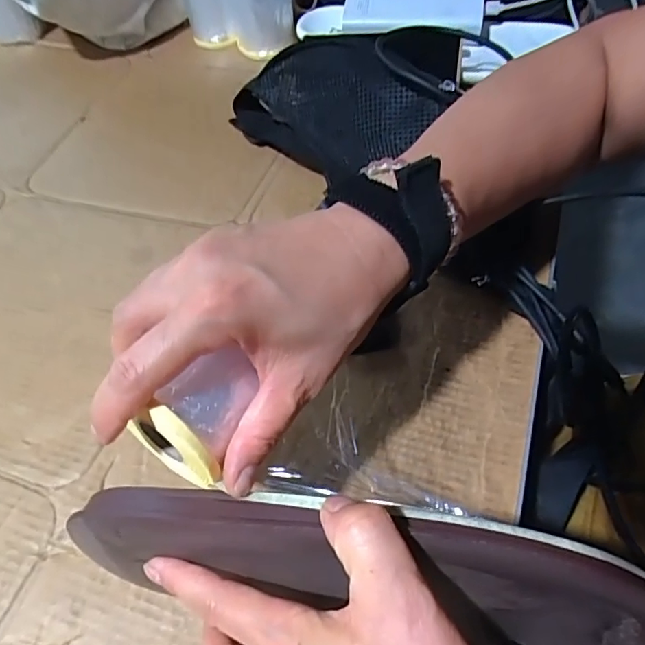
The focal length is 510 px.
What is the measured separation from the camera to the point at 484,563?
18.8cm

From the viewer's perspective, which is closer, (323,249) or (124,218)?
(323,249)

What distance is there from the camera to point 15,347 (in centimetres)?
38.7

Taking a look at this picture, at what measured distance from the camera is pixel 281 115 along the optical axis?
1.527 ft

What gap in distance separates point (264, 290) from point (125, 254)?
279 mm

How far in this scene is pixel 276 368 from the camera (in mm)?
218

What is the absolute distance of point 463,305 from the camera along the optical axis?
1.253 feet

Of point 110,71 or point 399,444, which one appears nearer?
point 399,444

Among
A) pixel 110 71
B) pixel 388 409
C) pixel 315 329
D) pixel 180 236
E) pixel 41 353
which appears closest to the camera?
pixel 315 329

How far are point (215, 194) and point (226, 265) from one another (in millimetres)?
283

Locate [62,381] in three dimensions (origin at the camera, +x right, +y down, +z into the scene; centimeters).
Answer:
(-18.7, 4.3, 36.5)

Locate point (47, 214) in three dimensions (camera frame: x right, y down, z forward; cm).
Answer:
(-26.0, -10.2, 48.4)

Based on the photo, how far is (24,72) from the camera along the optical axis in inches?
24.59

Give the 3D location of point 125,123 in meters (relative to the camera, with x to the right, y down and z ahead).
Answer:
(-0.217, -0.218, 0.569)

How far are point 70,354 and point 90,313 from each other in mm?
38

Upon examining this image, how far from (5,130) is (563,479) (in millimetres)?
633

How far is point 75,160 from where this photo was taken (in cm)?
51.2

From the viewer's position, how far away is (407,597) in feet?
0.55

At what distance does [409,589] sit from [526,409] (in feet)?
0.65

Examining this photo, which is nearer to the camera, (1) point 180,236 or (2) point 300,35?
(1) point 180,236

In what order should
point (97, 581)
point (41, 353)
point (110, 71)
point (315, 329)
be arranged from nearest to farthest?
point (315, 329), point (97, 581), point (41, 353), point (110, 71)

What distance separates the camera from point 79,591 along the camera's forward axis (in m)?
0.28

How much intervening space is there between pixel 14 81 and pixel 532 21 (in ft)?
1.94
